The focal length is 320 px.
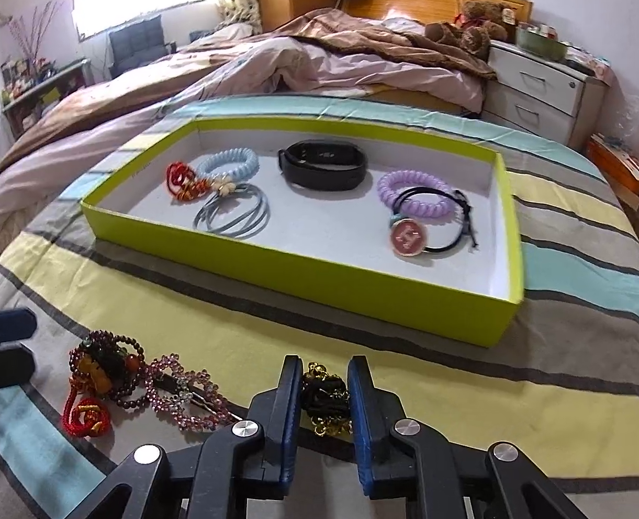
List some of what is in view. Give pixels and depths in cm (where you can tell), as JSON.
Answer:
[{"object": "blue coil tie", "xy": [228, 161]}, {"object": "purple coil tie", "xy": [426, 209]}, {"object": "round pink charm", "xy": [407, 237], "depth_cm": 17.0}, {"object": "yellow-green tray", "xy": [304, 269], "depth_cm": 13.8}, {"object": "black band", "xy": [322, 164]}]

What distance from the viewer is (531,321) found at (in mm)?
140

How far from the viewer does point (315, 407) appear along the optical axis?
0.112 m

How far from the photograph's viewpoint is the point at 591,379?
4.37 inches

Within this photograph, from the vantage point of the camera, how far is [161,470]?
0.190 ft

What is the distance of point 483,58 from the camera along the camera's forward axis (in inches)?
37.74

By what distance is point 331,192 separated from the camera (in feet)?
0.728

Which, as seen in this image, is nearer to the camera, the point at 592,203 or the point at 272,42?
the point at 592,203

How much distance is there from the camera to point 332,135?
0.252 meters

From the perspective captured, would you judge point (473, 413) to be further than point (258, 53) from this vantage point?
No

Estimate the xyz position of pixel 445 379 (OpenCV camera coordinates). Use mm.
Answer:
(55, 51, 125)

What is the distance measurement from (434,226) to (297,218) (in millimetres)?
86

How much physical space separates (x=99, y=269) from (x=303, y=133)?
193 mm

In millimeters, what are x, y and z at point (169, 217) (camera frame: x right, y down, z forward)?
(-109, -32, 217)

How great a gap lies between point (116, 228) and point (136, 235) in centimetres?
2.2

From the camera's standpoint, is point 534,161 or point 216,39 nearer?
point 534,161

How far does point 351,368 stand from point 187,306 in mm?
97

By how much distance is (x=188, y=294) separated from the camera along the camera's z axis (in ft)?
0.547
